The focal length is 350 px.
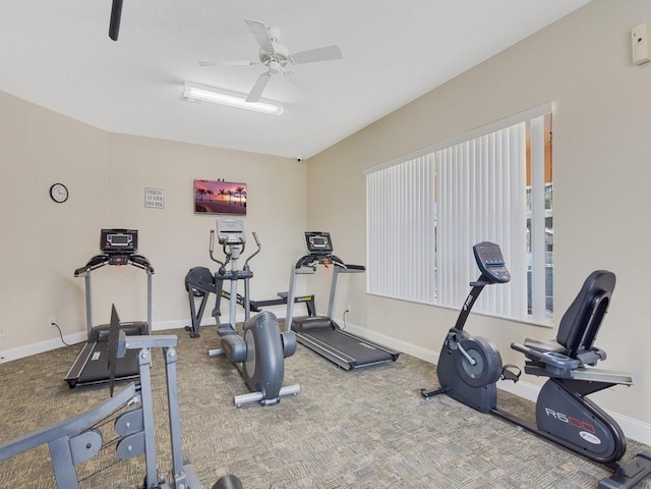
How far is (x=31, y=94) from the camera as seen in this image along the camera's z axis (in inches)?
153

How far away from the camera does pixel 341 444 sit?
226 centimetres

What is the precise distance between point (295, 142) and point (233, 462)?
456 centimetres

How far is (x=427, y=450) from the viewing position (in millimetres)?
2188

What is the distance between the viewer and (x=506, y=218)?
310 cm

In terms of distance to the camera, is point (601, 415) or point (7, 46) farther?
point (7, 46)

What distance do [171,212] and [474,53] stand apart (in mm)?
4621

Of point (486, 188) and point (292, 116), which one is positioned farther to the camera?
point (292, 116)

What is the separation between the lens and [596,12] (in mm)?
2457

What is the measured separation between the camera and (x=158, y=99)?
3.97 meters

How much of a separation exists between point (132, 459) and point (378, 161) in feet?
13.0

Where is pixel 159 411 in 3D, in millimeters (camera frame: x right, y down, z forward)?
(-1283, 1283, 2697)

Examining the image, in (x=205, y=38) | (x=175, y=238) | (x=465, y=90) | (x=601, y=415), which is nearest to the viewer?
(x=601, y=415)

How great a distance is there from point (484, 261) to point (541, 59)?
5.58 ft

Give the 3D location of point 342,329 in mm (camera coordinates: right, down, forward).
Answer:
(246, 1244, 5121)

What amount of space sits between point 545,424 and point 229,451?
2012 millimetres

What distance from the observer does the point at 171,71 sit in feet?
11.0

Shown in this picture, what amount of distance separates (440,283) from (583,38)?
2.35 meters

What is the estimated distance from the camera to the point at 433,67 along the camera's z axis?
3.31 m

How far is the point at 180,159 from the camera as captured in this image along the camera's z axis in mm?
5586

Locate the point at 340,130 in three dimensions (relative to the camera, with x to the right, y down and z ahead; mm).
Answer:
(214, -1643, 5066)

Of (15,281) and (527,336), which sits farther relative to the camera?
(15,281)

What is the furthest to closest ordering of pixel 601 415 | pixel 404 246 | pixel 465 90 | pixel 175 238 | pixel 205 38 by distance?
pixel 175 238, pixel 404 246, pixel 465 90, pixel 205 38, pixel 601 415
